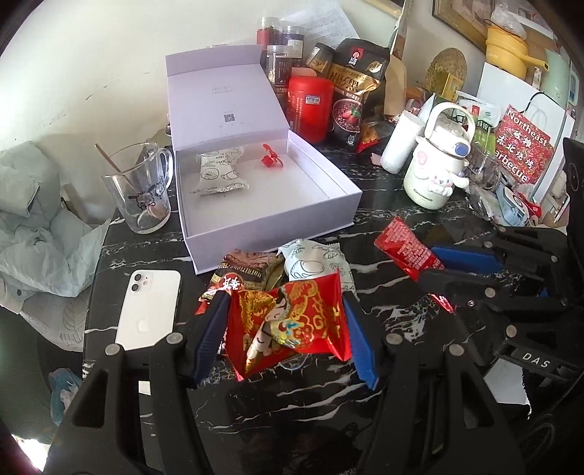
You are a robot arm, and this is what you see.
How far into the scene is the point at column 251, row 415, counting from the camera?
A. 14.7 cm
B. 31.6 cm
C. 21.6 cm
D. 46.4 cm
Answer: A.
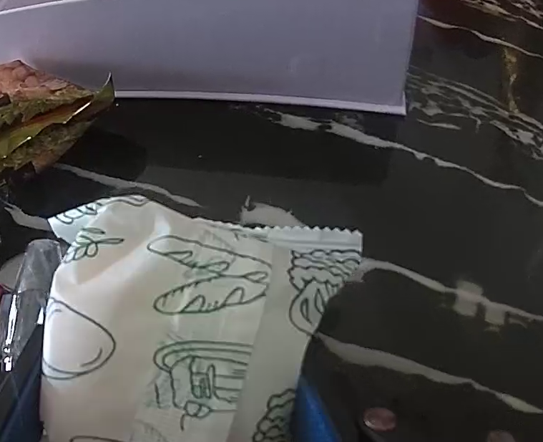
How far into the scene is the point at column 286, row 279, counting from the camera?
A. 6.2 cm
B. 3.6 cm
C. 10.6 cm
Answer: C.
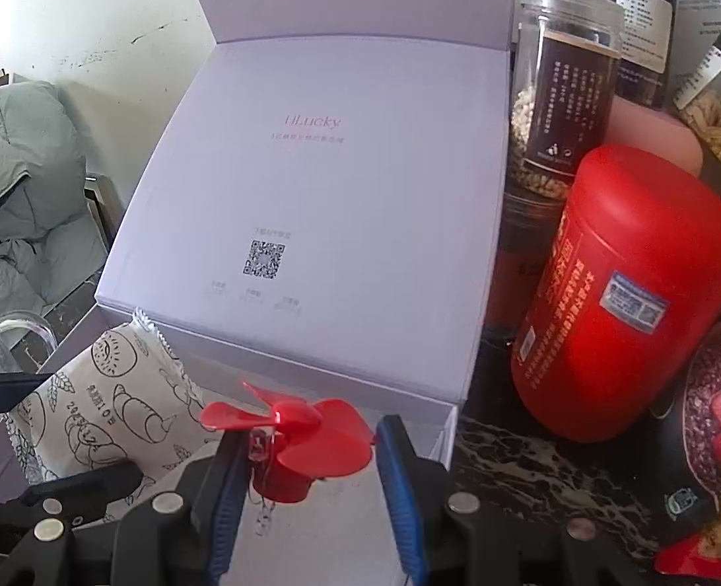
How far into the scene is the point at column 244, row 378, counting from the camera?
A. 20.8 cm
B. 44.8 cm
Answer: A.
